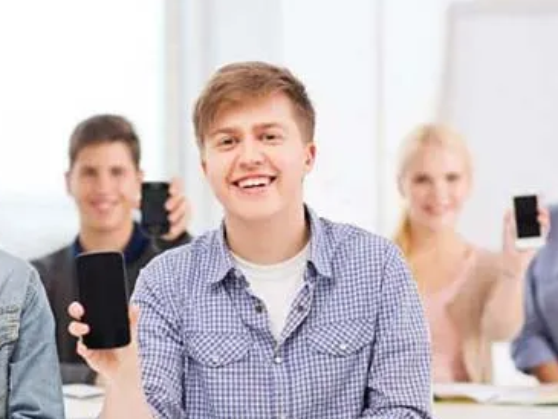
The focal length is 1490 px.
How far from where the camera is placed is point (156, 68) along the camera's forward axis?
17.8 ft

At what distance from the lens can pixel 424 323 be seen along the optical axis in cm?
244

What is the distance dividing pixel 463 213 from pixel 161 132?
3.95 feet

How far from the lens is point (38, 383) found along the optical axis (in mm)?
2509

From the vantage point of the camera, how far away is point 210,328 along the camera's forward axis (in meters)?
2.42

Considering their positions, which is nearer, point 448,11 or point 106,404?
point 106,404

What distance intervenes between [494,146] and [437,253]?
0.92m

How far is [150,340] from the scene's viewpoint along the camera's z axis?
241 centimetres

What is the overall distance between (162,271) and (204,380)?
208mm

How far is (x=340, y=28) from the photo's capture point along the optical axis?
5.27m

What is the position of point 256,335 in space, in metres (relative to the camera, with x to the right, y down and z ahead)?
(-0.04, 0.21, 2.42)

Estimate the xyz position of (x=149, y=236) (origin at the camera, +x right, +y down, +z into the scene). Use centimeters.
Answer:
(-34, 7, 390)

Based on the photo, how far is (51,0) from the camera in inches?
201

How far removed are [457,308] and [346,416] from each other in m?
1.63

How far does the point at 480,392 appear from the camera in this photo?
3582 millimetres

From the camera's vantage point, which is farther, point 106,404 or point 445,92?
point 445,92

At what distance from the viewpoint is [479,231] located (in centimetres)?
489

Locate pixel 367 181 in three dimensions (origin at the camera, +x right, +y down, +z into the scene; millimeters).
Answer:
(316, -101, 5322)

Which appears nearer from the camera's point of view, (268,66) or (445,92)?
(268,66)

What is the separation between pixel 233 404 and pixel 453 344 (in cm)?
169

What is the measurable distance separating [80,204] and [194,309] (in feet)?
5.14
